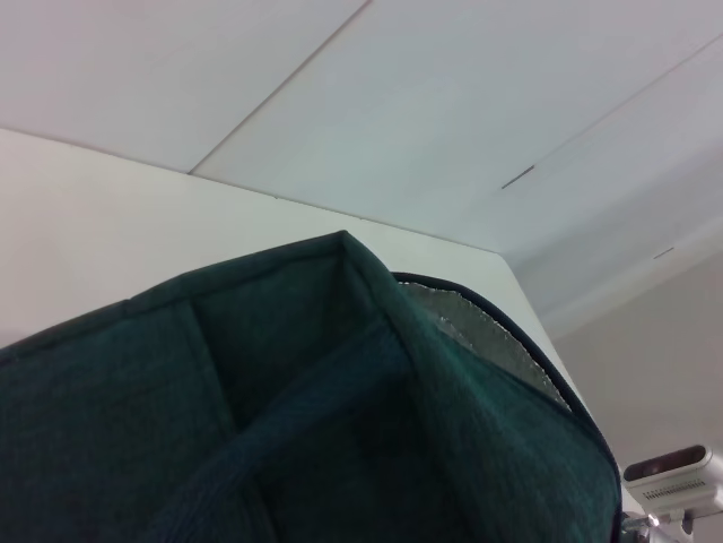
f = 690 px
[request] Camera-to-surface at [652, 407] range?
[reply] 1526 millimeters
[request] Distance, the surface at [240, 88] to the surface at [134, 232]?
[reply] 118 millimeters
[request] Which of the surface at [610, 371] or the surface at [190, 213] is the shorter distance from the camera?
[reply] The surface at [190, 213]
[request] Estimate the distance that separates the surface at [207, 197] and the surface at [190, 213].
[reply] 30 millimeters
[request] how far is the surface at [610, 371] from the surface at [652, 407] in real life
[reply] 115 millimeters
